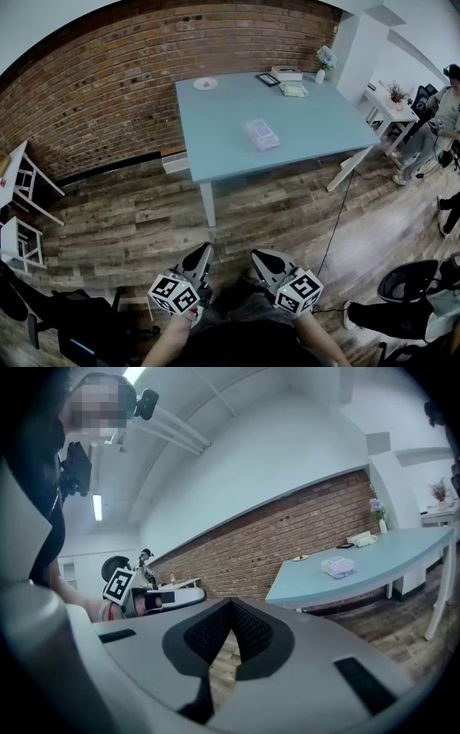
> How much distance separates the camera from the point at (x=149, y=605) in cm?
14.7
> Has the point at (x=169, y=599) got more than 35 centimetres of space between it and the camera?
No.
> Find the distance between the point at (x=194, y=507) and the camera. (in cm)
164.7
